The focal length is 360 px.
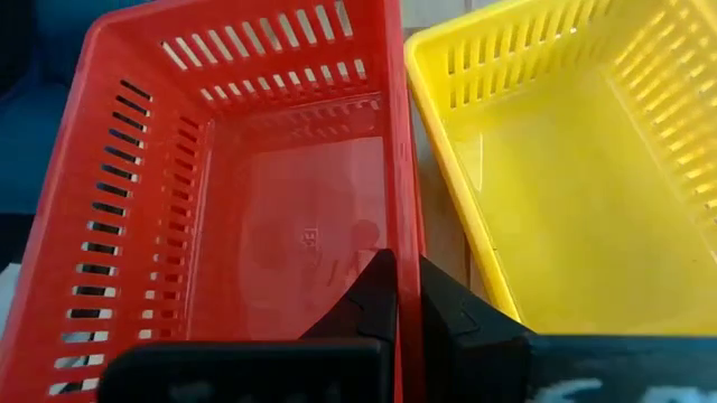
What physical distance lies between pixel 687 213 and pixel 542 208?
66mm

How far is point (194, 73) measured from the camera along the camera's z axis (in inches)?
7.10

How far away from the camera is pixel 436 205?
202mm

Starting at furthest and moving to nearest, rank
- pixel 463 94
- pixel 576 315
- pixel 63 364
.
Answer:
pixel 463 94
pixel 576 315
pixel 63 364

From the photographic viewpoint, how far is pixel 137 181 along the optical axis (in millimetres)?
162

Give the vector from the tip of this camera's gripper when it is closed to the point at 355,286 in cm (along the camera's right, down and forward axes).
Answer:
(-1.3, 0.0, -3.0)

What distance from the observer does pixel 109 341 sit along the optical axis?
0.142 metres

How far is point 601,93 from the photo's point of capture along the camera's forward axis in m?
0.198

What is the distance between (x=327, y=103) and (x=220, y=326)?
0.123 meters

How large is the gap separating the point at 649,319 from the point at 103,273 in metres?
0.242

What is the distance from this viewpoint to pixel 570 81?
0.203 meters

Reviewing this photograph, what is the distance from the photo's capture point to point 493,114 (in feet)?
0.681

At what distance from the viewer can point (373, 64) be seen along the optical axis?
176mm

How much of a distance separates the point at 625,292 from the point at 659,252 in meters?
0.026

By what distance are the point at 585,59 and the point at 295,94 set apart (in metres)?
0.159

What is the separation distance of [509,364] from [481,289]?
152mm

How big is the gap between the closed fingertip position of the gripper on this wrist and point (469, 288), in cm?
9.4

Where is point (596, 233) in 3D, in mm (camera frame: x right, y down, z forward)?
(117, 15, 182)

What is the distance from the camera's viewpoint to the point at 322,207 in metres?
0.175

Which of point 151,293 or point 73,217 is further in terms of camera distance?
point 151,293

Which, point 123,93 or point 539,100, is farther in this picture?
point 539,100

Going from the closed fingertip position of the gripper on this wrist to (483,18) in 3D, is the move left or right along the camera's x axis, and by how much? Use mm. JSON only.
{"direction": "right", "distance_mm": 41}

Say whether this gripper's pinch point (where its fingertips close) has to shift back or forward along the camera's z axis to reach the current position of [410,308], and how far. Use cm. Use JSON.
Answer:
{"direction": "back", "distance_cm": 3.0}

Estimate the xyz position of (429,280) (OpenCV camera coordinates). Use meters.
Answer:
(0.015, 0.018, 0.083)

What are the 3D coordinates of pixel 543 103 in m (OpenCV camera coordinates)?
(0.100, -0.056, 0.203)

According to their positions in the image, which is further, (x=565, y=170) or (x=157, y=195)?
(x=565, y=170)

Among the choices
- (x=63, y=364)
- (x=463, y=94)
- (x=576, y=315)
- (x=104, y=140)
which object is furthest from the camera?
(x=463, y=94)
